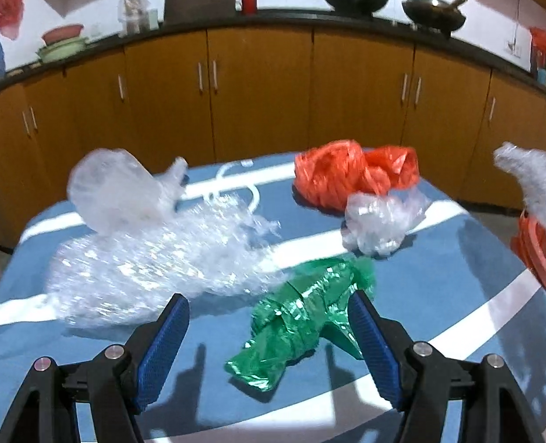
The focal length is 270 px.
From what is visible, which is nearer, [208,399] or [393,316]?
[208,399]

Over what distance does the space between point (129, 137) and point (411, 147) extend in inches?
48.37

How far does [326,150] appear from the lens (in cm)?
25.4

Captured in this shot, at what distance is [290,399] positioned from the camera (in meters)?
0.13

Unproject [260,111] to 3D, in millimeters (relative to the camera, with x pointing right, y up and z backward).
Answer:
(-47, 416, -972)

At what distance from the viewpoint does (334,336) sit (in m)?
0.16

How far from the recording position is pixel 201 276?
163 mm

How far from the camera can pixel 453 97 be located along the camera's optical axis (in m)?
0.82

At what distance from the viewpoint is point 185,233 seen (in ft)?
0.57

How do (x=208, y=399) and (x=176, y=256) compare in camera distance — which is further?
(x=176, y=256)

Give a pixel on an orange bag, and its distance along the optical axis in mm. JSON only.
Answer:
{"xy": [354, 177], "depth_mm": 241}

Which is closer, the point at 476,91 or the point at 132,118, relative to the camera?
the point at 476,91

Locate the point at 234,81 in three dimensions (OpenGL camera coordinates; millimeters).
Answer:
(-142, 520, -907)

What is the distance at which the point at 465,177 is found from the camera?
3.331 feet

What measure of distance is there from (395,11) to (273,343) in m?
1.64

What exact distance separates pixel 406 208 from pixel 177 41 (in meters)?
1.01

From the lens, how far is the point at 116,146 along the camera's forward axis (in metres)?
1.11

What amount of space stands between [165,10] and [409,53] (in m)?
1.28

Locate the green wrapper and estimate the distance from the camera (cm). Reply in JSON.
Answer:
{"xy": [305, 318], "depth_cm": 14.0}
